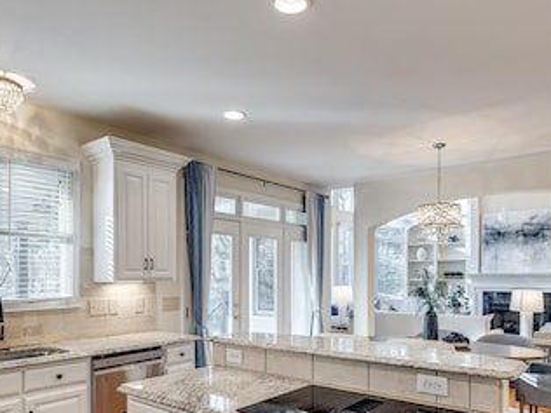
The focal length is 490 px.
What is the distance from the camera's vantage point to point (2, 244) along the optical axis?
3487 millimetres

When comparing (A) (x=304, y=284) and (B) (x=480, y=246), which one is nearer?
(A) (x=304, y=284)

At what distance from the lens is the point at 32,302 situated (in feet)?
11.6

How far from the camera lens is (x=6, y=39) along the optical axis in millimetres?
2748

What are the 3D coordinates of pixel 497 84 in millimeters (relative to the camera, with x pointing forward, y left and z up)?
(3422, -1479, 788)

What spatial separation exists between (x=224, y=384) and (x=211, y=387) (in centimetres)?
9

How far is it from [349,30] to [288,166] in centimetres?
318

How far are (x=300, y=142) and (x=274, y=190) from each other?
4.94 feet

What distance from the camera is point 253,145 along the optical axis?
16.2 feet

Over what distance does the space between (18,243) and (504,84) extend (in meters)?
3.61

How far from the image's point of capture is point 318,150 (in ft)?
16.8

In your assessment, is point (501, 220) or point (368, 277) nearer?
point (368, 277)

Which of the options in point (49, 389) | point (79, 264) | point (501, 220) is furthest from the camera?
point (501, 220)

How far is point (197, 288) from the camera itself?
15.8 feet

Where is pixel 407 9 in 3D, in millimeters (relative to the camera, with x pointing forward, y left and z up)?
(2506, -629, 924)

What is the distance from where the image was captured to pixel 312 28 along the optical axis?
8.78 feet

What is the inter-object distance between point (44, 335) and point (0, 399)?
0.86 m

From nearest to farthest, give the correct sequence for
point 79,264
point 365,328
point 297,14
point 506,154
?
point 297,14 < point 79,264 < point 506,154 < point 365,328

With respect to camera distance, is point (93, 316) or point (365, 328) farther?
point (365, 328)

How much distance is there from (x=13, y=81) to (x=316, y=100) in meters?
2.03

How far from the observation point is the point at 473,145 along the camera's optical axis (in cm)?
491

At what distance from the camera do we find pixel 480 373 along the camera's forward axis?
1.79 metres

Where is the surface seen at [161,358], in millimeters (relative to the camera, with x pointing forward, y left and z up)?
(3739, 913, -1217)
